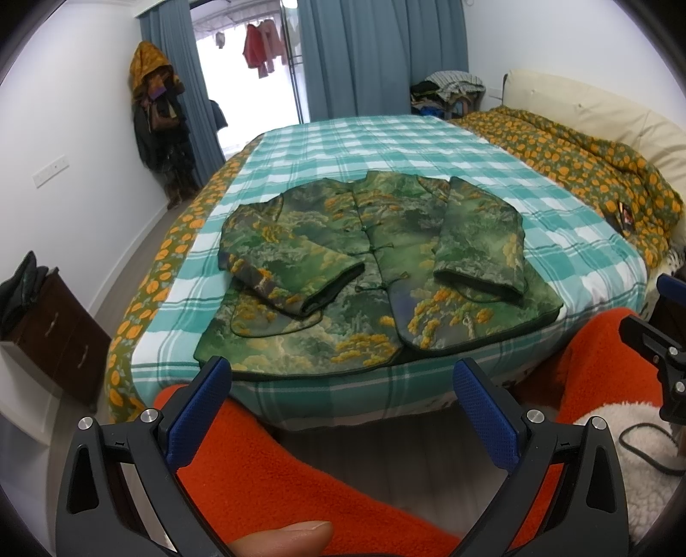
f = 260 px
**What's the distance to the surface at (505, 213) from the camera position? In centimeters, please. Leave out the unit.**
42.2

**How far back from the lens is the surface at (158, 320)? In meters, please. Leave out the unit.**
0.409

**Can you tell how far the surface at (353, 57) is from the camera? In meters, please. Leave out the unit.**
1.793

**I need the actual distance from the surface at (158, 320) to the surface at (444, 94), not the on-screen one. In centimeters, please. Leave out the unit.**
274.9

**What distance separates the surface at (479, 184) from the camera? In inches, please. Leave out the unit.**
28.0

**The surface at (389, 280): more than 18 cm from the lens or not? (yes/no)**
yes

